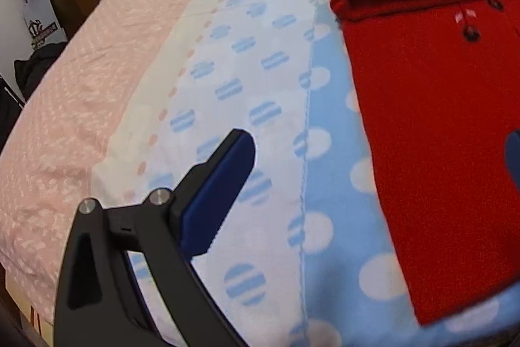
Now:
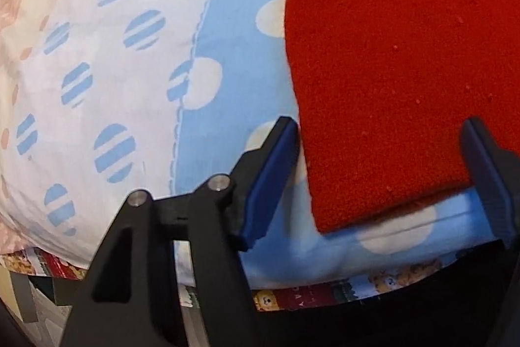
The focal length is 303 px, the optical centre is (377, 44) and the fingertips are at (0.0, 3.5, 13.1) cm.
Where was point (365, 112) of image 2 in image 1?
[445, 246]
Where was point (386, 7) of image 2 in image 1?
[452, 162]
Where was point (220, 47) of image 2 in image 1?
[326, 204]
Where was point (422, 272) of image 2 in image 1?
[494, 342]
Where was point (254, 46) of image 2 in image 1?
[354, 202]
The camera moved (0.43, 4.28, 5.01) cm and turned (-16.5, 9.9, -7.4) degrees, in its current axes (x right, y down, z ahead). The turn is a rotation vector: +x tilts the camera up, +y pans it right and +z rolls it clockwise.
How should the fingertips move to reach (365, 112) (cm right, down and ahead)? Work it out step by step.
In image 1: (445, 246)
Lens distortion: too large to triangulate
Depth ≈ 11.8 cm
Right of the camera = (x - centre x) * depth / focal length = (365 - 377) * 11.8 / 303 = -0.5 cm
Down from the camera = (y - centre y) * depth / focal length = (112 - 44) * 11.8 / 303 = 2.6 cm
Offset = (right, down, depth) - fingertips = (-0.5, 2.6, 11.8) - (0.0, 3.5, 13.1) = (-0.5, -0.9, -1.3) cm
Between the fingers? maybe
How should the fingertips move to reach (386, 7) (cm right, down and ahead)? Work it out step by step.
In image 1: (452, 162)
Lens distortion: too large to triangulate
Depth ≈ 15.5 cm
Right of the camera = (x - centre x) * depth / focal length = (386 - 377) * 15.5 / 303 = 0.5 cm
Down from the camera = (y - centre y) * depth / focal length = (7 - 44) * 15.5 / 303 = -1.9 cm
Offset = (right, down, depth) - fingertips = (0.5, -1.9, 15.5) - (0.0, 3.5, 13.1) = (0.5, -5.4, 2.4) cm
Between the fingers? no
